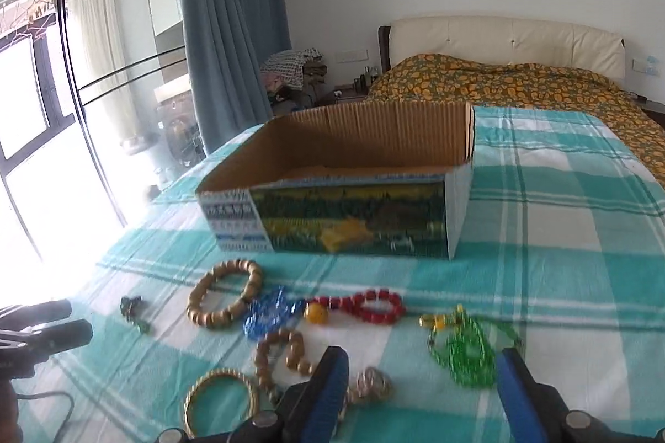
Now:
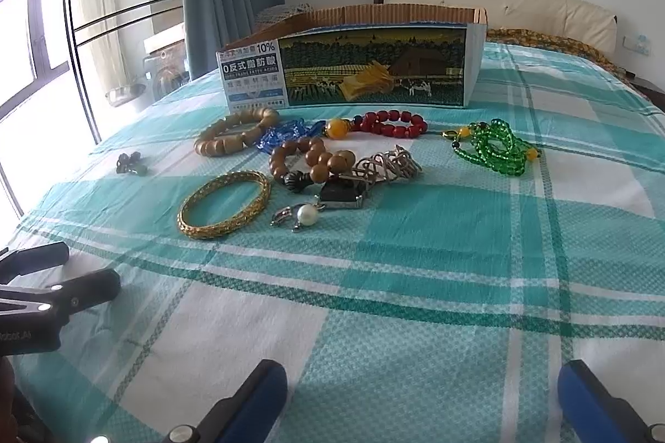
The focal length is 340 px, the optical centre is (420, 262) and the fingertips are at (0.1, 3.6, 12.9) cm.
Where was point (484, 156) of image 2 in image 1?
[456, 365]
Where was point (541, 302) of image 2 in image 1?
out of view
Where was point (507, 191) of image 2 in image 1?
[474, 413]
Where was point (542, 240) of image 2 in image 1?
out of view
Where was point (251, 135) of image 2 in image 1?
[236, 310]
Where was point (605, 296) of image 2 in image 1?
out of view
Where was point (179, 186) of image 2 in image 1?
[180, 365]
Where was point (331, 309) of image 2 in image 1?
out of view
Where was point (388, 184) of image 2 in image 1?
[361, 408]
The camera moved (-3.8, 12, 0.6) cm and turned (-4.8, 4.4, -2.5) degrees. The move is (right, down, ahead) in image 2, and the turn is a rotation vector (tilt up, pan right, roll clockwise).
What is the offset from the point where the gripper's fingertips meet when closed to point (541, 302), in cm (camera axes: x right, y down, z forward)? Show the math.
In image 1: out of view, so can't triangulate
Depth ≈ 13.7 cm
Right of the camera ≈ 5.1 cm
Down from the camera ≈ 1.7 cm
Offset = (right, down, depth) - fingertips = (5.1, 1.7, 13.7) - (0.1, 3.6, 12.9) = (5.0, -1.9, 0.8) cm
Between the fingers? no
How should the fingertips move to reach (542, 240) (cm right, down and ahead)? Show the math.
In image 1: out of view, so can't triangulate
Depth ≈ 16.5 cm
Right of the camera ≈ 6.2 cm
Down from the camera ≈ -1.1 cm
Offset = (right, down, depth) - fingertips = (6.2, -1.1, 16.5) - (0.1, 3.6, 12.9) = (6.1, -4.7, 3.6) cm
Between the fingers? no
